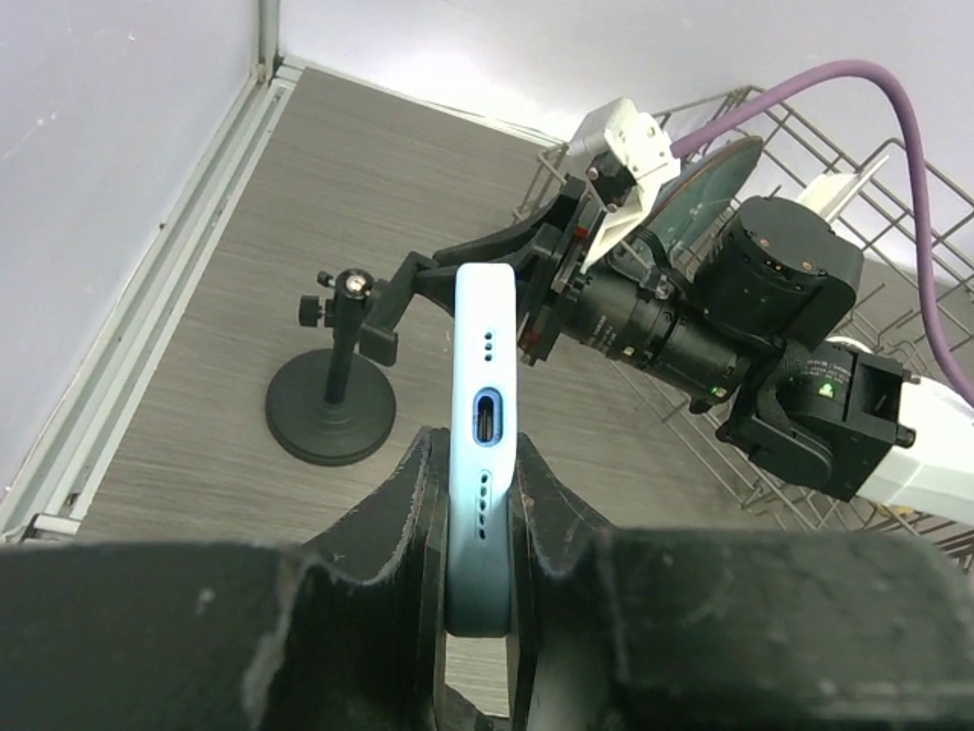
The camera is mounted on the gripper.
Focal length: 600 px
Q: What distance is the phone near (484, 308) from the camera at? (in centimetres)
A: 11.6cm
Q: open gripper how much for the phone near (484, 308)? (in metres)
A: 0.011m
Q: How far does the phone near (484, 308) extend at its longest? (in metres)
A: 0.069m
